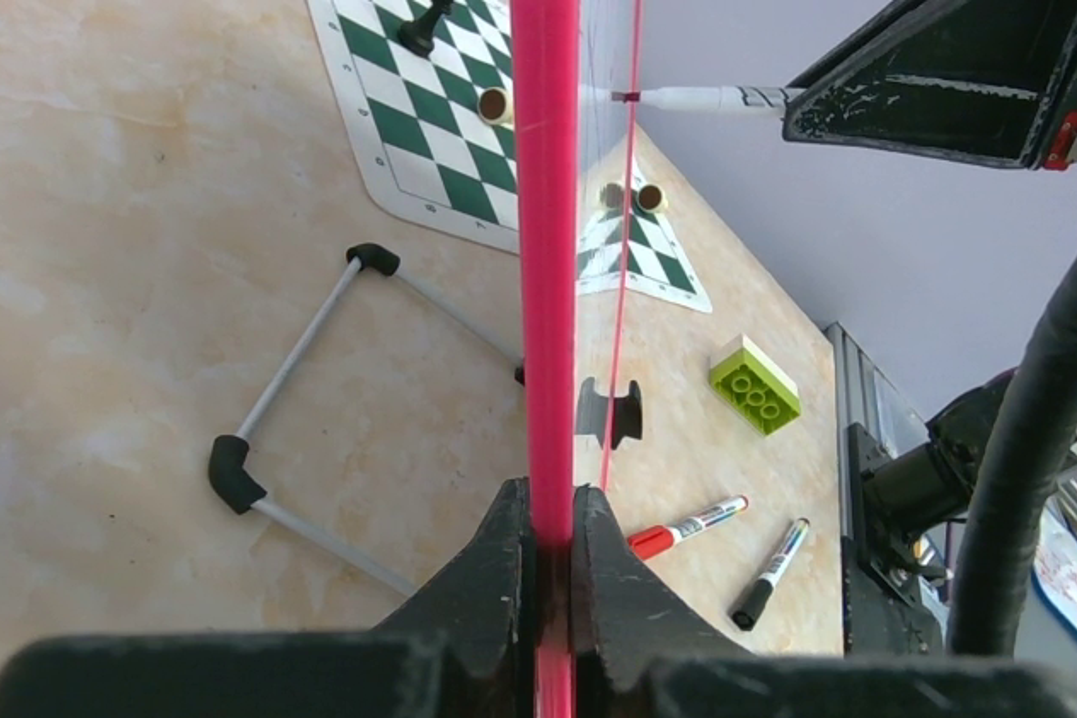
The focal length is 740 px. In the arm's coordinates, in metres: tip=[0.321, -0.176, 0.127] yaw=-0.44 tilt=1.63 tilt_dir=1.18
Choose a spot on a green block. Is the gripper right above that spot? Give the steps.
Green block: pixel (754, 384)
Going straight down, the gripper lands at: (309, 693)
Error right in the picture ≈ 0.267 m
Error up in the picture ≈ 0.298 m
Picture right, in the arm's axes = (cos(yaw), sin(yaw)) = (cos(-0.44), sin(-0.44)) = (0.905, -0.426)
Picture up, in the arm's axes = (-sin(yaw), cos(yaw)) = (0.426, 0.905)
Move = error right · picture right + error up · picture up = 0.267 · (0.905, -0.426) + 0.298 · (0.426, 0.905) = (0.369, 0.156) m
Target = tip + move = (0.321, -0.176) + (0.369, 0.156) = (0.690, -0.020) m
Distance to move = √(0.369² + 0.156²) = 0.401 m
Lined up (within 0.02 m)? 0.401 ≥ 0.02, so no
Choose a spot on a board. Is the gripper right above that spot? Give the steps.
Board: pixel (437, 157)
Going straight down, the gripper lands at: (309, 693)
Error right in the picture ≈ -0.002 m
Error up in the picture ≈ 0.321 m
Picture right, in the arm's axes = (cos(yaw), sin(yaw)) = (cos(-0.44), sin(-0.44)) = (0.905, -0.426)
Picture up, in the arm's axes = (-sin(yaw), cos(yaw)) = (0.426, 0.905)
Move = error right · picture right + error up · picture up = -0.002 · (0.905, -0.426) + 0.321 · (0.426, 0.905) = (0.135, 0.291) m
Target = tip + move = (0.321, -0.176) + (0.135, 0.291) = (0.456, 0.115) m
Distance to move = √(0.135² + 0.291²) = 0.321 m
Lined up (within 0.02 m)? 0.321 ≥ 0.02, so no
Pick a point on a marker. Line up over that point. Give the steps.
Marker: pixel (754, 604)
Going straight down, the gripper lands at: (309, 693)
Error right in the picture ≈ 0.235 m
Error up in the picture ≈ 0.116 m
Picture right, in the arm's axes = (cos(yaw), sin(yaw)) = (cos(-0.44), sin(-0.44)) = (0.905, -0.426)
Picture up, in the arm's axes = (-sin(yaw), cos(yaw)) = (0.426, 0.905)
Move = error right · picture right + error up · picture up = 0.235 · (0.905, -0.426) + 0.116 · (0.426, 0.905) = (0.262, 0.005) m
Target = tip + move = (0.321, -0.176) + (0.262, 0.005) = (0.583, -0.171) m
Distance to move = √(0.262² + 0.005²) = 0.262 m
Lined up before the move (within 0.02 m)? 0.262 ≥ 0.02, so no
